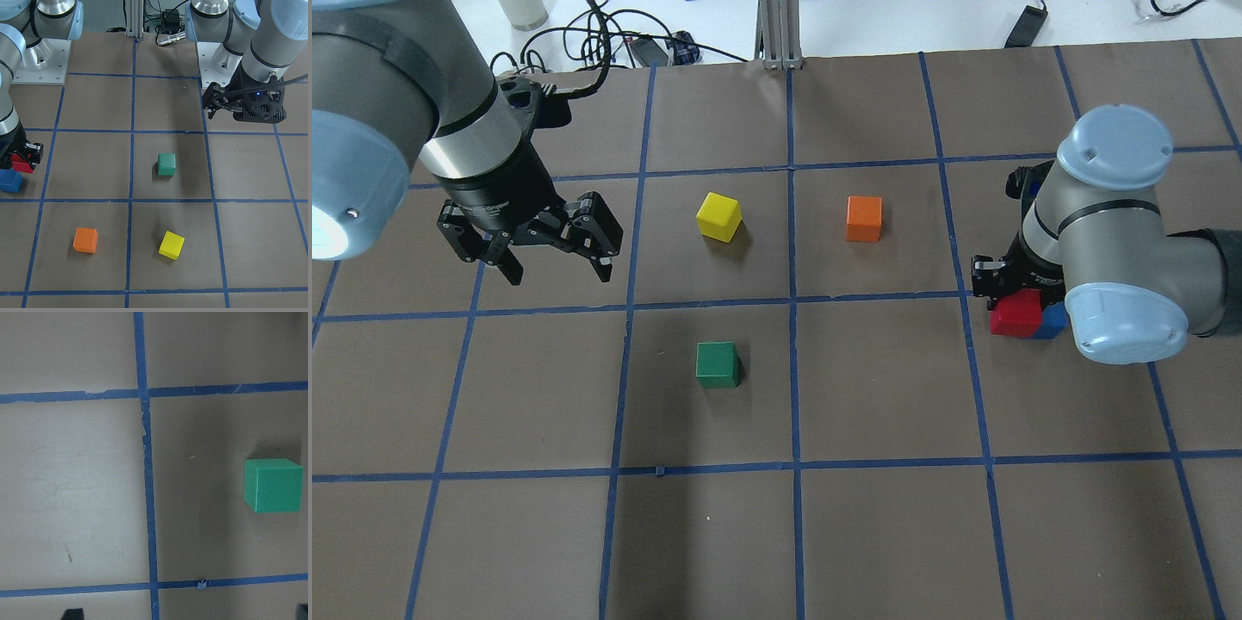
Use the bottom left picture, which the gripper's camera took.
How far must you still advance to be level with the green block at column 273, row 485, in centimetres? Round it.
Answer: 22 centimetres forward.
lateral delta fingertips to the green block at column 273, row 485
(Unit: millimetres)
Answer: I'd say 108 millimetres right.
